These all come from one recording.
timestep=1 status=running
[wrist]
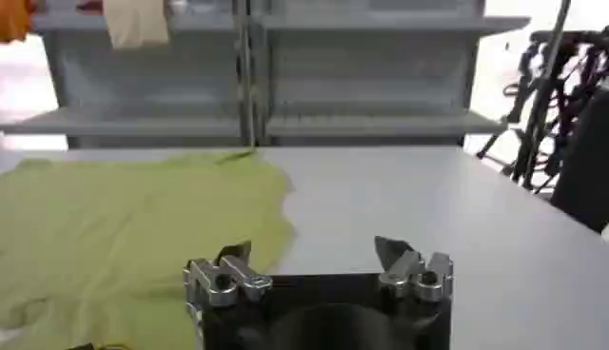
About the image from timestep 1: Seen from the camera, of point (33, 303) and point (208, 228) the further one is point (208, 228).
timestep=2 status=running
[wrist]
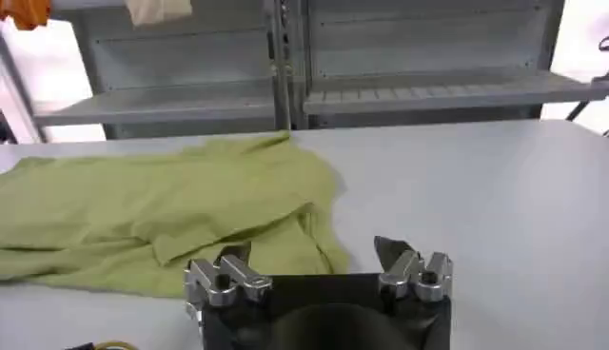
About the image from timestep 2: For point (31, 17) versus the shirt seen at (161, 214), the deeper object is point (31, 17).
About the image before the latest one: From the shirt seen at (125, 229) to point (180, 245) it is 3.1 inches.
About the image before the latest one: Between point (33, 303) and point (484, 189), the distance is 20.8 inches.
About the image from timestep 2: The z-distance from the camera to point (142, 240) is 12.7 inches.
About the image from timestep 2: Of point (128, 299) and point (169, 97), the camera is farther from point (169, 97).
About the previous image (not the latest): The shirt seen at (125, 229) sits 14.1 inches from the camera.
